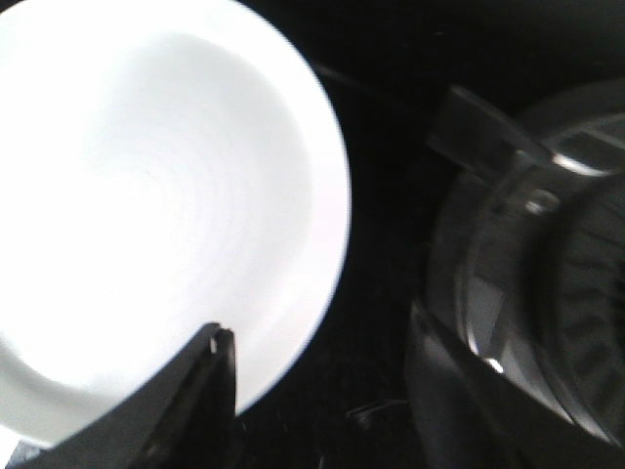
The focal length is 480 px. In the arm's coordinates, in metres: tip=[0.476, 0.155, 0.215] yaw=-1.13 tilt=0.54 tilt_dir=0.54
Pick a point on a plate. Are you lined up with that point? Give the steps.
Plate: at (146, 216)
Where the gripper would land: (332, 337)
Error right in the image ~ -0.078 m
Error up in the image ~ 0.052 m
Image right, in the arm's axes = (cos(yaw), sin(yaw)) = (cos(-1.13), sin(-1.13)) = (0.427, -0.904)
Image up, in the arm's axes = (-sin(yaw), cos(yaw)) = (0.904, 0.427)
Move = error right * image right + error up * image up = -0.078 * (0.427, -0.904) + 0.052 * (0.904, 0.427) = (0.014, 0.093) m
Target = tip + move = (0.476, 0.155) + (0.014, 0.093) = (0.490, 0.248) m
Distance to move = sqrt(0.014**2 + 0.093**2) = 0.094 m
Lined up (within 0.02 m)? 0.094 >= 0.02, so no
